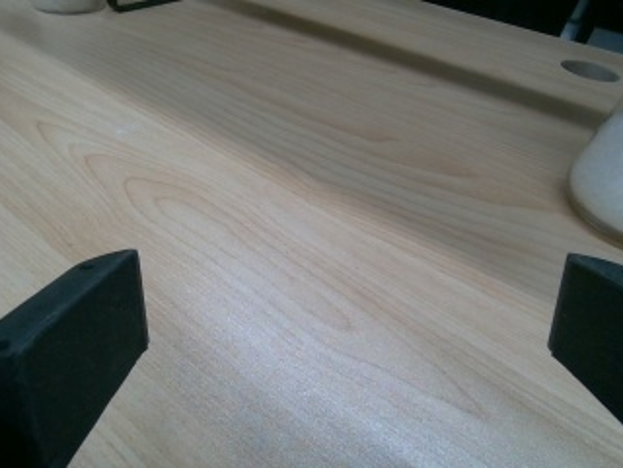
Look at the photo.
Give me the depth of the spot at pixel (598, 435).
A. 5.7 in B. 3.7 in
B
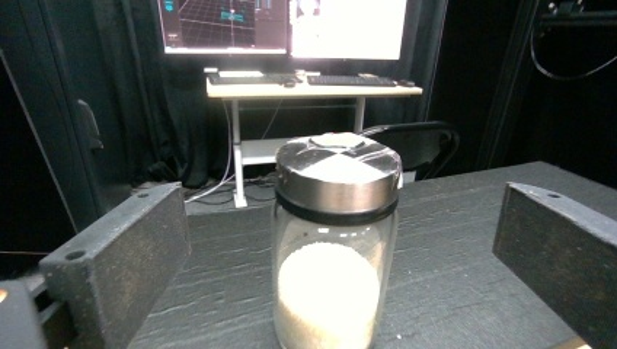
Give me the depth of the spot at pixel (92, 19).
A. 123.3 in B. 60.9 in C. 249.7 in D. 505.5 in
B
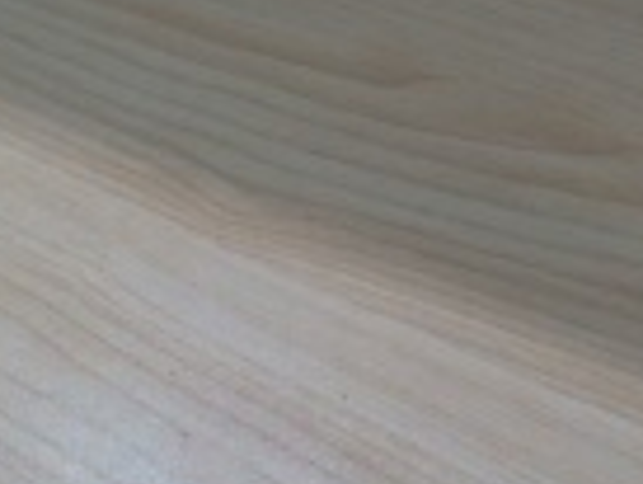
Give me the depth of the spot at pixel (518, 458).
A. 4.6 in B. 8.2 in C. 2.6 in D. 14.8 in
A
